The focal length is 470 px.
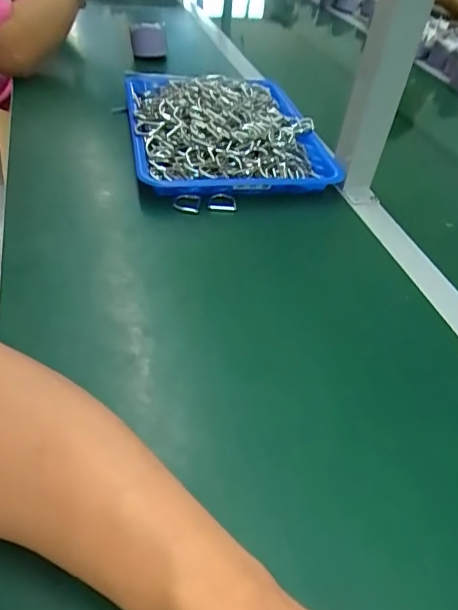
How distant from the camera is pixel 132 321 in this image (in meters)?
0.41

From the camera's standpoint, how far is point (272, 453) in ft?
1.24

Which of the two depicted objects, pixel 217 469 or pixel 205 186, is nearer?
pixel 217 469

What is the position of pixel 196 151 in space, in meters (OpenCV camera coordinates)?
(-0.039, -0.185, 0.567)

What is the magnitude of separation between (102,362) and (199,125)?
33.4cm

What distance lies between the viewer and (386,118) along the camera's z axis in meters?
0.54

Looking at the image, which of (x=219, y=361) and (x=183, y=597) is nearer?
(x=183, y=597)

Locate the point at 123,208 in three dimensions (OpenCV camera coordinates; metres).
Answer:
(-0.117, -0.108, 0.525)

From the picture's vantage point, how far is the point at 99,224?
50.8 cm

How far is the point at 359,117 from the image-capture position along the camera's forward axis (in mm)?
549

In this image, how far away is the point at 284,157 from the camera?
0.58 meters

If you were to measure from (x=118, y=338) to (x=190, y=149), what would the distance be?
0.28 m

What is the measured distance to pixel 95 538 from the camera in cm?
22.5

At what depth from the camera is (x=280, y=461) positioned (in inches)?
14.90

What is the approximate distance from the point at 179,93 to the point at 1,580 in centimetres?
60.9

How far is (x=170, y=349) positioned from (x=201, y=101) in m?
0.37

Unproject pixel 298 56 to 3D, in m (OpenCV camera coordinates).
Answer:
(0.162, -0.580, 1.101)

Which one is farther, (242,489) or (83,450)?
(242,489)

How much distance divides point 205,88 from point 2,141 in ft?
1.12

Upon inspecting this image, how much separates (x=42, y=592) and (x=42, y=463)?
0.07 meters

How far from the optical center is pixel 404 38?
48.4 cm

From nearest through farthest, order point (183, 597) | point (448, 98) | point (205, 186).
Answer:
point (183, 597)
point (205, 186)
point (448, 98)

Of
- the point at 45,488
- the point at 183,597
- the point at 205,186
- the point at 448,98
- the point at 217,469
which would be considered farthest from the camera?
the point at 448,98
